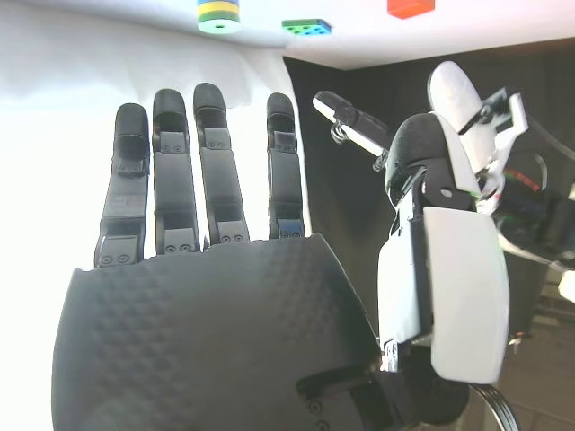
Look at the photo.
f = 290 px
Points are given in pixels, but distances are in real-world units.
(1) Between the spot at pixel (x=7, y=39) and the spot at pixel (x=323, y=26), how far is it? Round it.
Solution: 0.45 m
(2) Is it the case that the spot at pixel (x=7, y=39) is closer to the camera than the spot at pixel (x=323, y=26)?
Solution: Yep
